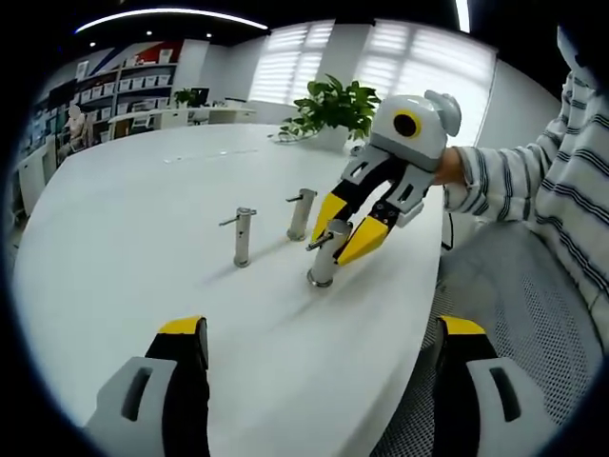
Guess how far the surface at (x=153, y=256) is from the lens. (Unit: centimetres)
16.3 centimetres.
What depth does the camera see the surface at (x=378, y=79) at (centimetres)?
192.5 centimetres.
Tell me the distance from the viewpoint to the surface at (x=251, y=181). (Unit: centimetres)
37.3 centimetres.
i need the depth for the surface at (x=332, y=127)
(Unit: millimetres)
752 millimetres.
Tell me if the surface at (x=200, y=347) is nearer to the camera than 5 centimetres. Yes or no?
No.
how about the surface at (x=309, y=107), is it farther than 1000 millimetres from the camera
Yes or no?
No.
